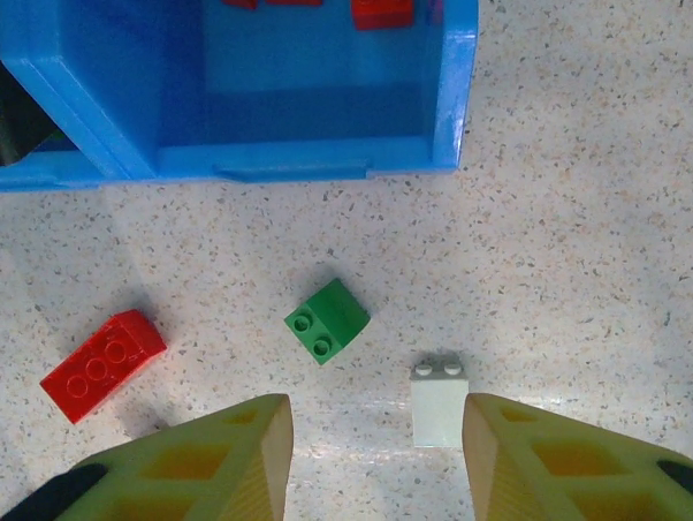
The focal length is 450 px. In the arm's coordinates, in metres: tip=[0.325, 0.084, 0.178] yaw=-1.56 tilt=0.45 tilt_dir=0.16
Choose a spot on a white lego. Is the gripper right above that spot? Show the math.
White lego: at (440, 400)
Where the gripper would land: (397, 305)
Error right in the image: about 0.023 m
Error up in the image: about -0.050 m
Image right, in the arm's axes = (cos(yaw), sin(yaw)) = (cos(-1.56), sin(-1.56)) = (0.011, -1.000)
Image up, in the arm's axes = (-sin(yaw), cos(yaw)) = (1.000, 0.011)
Move = error right * image right + error up * image up = 0.023 * (0.011, -1.000) + (-0.050) * (1.000, 0.011) = (-0.050, -0.024) m
New position = tip + move = (0.325, 0.084) + (-0.050, -0.024) = (0.275, 0.060) m
Distance to move = sqrt((-0.050)^2 + (-0.024)^2) = 0.055 m
Lined up (within 0.02 m)? 0.055 >= 0.02, so no
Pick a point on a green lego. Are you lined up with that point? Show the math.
Green lego: at (328, 319)
Where the gripper would land: (397, 305)
Error right in the image: about -0.035 m
Error up in the image: about -0.004 m
Image right, in the arm's axes = (cos(yaw), sin(yaw)) = (cos(-1.56), sin(-1.56)) = (0.011, -1.000)
Image up, in the arm's axes = (-sin(yaw), cos(yaw)) = (1.000, 0.011)
Move = error right * image right + error up * image up = -0.035 * (0.011, -1.000) + (-0.004) * (1.000, 0.011) = (-0.004, 0.035) m
New position = tip + move = (0.325, 0.084) + (-0.004, 0.035) = (0.321, 0.119) m
Distance to move = sqrt((-0.004)^2 + 0.035^2) = 0.035 m
Lined up (within 0.02 m)? 0.035 >= 0.02, so no
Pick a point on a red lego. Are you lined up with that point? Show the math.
Red lego: at (104, 363)
Where the gripper would land: (397, 305)
Error right in the image: about -0.166 m
Error up in the image: about -0.030 m
Image right, in the arm's axes = (cos(yaw), sin(yaw)) = (cos(-1.56), sin(-1.56)) = (0.011, -1.000)
Image up, in the arm's axes = (-sin(yaw), cos(yaw)) = (1.000, 0.011)
Move = error right * image right + error up * image up = -0.166 * (0.011, -1.000) + (-0.030) * (1.000, 0.011) = (-0.032, 0.166) m
New position = tip + move = (0.325, 0.084) + (-0.032, 0.166) = (0.293, 0.250) m
Distance to move = sqrt((-0.032)^2 + 0.166^2) = 0.169 m
Lined up (within 0.02 m)? 0.169 >= 0.02, so no
